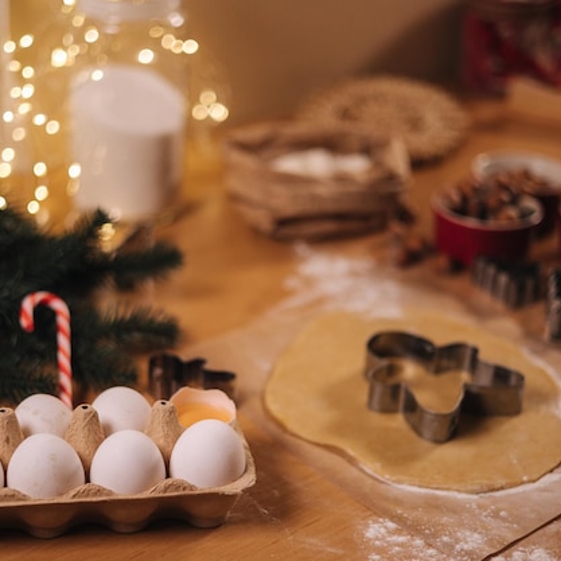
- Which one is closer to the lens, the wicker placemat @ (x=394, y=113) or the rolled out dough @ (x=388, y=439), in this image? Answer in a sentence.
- The nearer one is the rolled out dough.
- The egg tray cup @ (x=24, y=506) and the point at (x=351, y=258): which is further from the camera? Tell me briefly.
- The point at (x=351, y=258), by depth.
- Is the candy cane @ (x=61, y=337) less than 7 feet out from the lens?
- yes
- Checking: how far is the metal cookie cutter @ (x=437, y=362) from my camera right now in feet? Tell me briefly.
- Roughly 3.8 feet from the viewpoint.
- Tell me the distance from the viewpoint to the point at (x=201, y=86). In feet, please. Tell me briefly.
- About 4.9 feet from the camera.
